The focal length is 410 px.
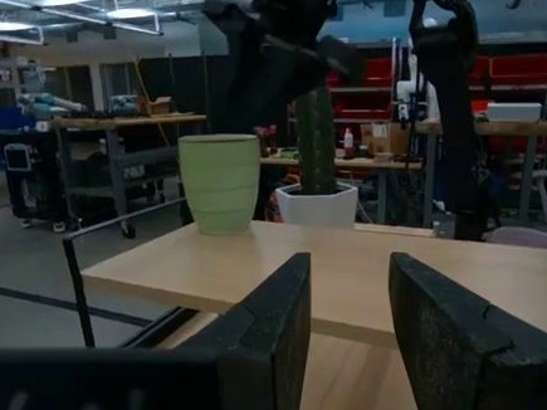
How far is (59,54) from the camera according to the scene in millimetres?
5175

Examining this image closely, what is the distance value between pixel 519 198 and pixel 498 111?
2.122 ft

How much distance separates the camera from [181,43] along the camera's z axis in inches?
193.10

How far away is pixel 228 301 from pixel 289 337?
240mm

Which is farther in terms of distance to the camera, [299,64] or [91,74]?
[91,74]

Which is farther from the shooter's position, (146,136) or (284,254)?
(146,136)

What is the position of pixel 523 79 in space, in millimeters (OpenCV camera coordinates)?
(2055, -1031, 3117)

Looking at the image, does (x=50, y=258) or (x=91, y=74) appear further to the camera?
(x=91, y=74)

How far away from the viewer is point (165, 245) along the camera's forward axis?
1.388 ft

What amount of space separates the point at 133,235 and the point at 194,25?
8.738ft

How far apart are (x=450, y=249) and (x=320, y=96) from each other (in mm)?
396

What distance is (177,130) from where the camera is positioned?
4.43 metres

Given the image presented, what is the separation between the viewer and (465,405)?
0.204ft

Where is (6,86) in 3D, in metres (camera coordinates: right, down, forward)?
(-2.937, -1.320, 4.842)

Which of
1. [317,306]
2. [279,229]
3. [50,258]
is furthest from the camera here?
[50,258]

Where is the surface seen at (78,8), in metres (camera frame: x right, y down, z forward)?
(-2.250, -2.294, 4.984)

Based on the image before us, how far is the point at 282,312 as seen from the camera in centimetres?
7.1

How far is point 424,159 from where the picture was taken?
290.0 cm

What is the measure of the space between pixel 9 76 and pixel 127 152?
184.5 centimetres

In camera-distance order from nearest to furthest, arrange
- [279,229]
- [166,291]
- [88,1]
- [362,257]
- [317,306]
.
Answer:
[317,306] → [166,291] → [362,257] → [279,229] → [88,1]

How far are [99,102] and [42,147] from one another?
40.26 inches

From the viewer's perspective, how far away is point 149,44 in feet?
16.41

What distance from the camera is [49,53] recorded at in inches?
204.95
